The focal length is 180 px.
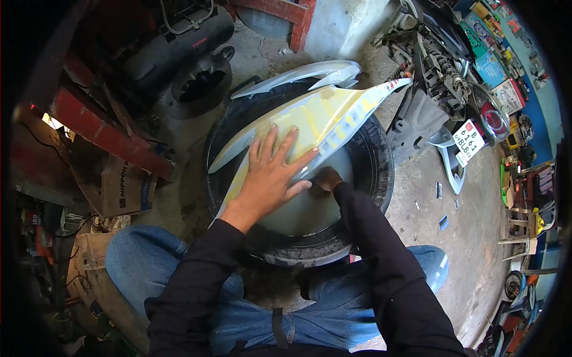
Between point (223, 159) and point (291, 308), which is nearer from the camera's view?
point (223, 159)

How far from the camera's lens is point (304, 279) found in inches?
22.88

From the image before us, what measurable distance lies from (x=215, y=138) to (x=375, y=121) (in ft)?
1.349

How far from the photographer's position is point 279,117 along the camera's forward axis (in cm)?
34.1

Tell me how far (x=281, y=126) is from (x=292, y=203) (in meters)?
0.238

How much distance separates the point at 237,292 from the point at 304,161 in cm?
40.9

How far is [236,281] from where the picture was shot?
1.517ft

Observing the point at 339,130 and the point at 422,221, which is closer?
the point at 339,130

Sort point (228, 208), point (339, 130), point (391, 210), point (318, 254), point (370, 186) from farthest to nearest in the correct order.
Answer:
point (391, 210) → point (370, 186) → point (318, 254) → point (339, 130) → point (228, 208)

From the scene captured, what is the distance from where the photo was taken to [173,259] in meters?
0.257

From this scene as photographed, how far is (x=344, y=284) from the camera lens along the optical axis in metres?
0.429

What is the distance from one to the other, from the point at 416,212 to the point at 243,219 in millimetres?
784

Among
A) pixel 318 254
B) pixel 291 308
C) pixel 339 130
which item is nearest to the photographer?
pixel 339 130

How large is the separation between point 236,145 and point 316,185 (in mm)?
273

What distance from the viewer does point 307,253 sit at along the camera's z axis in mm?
412

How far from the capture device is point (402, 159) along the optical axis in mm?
580

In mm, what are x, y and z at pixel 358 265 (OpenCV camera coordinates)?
(196, 232, 461)

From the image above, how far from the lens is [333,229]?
48.3cm

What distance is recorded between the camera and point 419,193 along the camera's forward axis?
71.5cm

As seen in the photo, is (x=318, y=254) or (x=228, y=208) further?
(x=318, y=254)

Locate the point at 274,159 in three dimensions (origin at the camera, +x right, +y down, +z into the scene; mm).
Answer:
(-25, -42, 308)

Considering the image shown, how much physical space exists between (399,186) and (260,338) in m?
0.763

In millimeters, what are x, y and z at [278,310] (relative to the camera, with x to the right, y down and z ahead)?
(-24, 291, 350)
